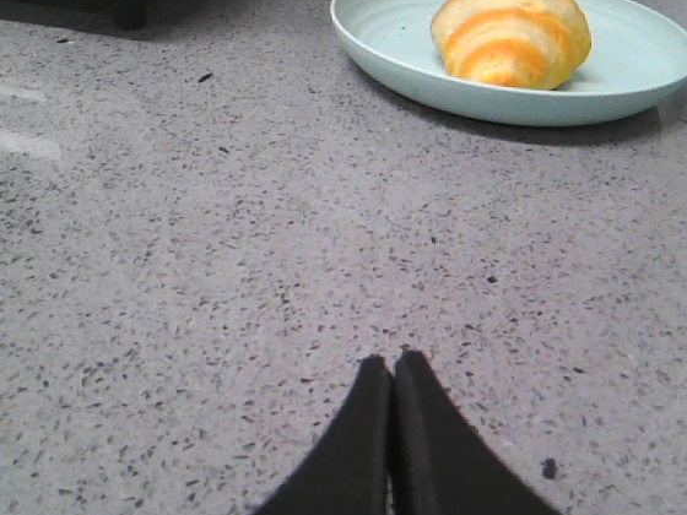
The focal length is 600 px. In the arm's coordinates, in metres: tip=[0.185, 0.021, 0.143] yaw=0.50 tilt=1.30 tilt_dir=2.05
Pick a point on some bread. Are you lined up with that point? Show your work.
Bread: at (512, 31)
Going straight down, the gripper lands at: (392, 507)
Gap right in the picture ≈ 0.059 m
Gap up in the picture ≈ 0.216 m
Picture right, in the arm's axes = (cos(yaw), sin(yaw)) = (cos(0.50), sin(0.50)) = (0.878, 0.479)
Picture up, in the arm's axes = (-sin(yaw), cos(yaw)) = (-0.479, 0.878)
Move = gap right * picture right + gap up * picture up = 0.059 * (0.878, 0.479) + 0.216 * (-0.479, 0.878) = (-0.052, 0.218) m
Target = tip + move = (0.185, 0.021) + (-0.052, 0.218) = (0.133, 0.239) m
Length of the move = sqrt((-0.052)^2 + 0.218^2) = 0.224 m
Lined up (within 0.02 m)? 0.224 >= 0.02, so no
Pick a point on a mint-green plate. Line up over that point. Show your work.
Mint-green plate: at (394, 47)
Going straight down, the gripper lands at: (392, 507)
Gap right in the picture ≈ 0.005 m
Gap up in the picture ≈ 0.281 m
Picture right, in the arm's axes = (cos(yaw), sin(yaw)) = (cos(0.50), sin(0.50)) = (0.878, 0.479)
Picture up, in the arm's axes = (-sin(yaw), cos(yaw)) = (-0.479, 0.878)
Move = gap right * picture right + gap up * picture up = 0.005 * (0.878, 0.479) + 0.281 * (-0.479, 0.878) = (-0.130, 0.249) m
Target = tip + move = (0.185, 0.021) + (-0.130, 0.249) = (0.055, 0.270) m
Length of the move = sqrt((-0.130)^2 + 0.249^2) = 0.281 m
Already lined up (within 0.02 m)? 0.281 >= 0.02, so no
